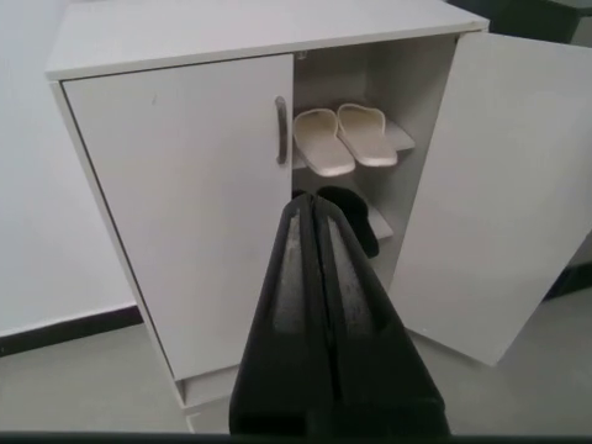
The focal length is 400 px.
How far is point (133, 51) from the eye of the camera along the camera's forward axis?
38.5 cm

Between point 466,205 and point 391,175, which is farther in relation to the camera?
point 391,175

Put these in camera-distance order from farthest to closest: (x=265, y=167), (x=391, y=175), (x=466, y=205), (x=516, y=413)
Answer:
1. (x=516, y=413)
2. (x=391, y=175)
3. (x=466, y=205)
4. (x=265, y=167)

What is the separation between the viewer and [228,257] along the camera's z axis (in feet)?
1.926

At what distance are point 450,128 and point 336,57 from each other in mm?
279

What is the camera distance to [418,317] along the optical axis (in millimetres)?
822

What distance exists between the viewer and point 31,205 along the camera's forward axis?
2.354 feet

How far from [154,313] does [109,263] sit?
0.319 m

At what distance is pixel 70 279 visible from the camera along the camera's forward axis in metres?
0.856

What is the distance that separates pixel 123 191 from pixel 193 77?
0.505 ft

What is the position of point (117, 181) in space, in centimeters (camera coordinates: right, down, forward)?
(-19.9, -4.5, 44.6)

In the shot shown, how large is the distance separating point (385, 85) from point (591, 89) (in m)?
0.318

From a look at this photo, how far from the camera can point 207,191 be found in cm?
50.0

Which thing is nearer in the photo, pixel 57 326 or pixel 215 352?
pixel 215 352

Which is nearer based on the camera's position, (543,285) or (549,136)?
(549,136)

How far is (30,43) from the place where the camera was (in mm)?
567

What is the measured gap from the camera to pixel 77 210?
0.756m

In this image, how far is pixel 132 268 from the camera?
534 mm

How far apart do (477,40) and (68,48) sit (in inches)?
17.80

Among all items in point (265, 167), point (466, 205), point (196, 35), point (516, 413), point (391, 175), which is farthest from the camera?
point (516, 413)

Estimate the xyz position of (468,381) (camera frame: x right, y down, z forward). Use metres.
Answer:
(0.392, 0.366, 0.944)

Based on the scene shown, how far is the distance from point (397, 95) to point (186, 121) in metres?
0.396

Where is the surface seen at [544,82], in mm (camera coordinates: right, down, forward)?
(290, -164, 490)
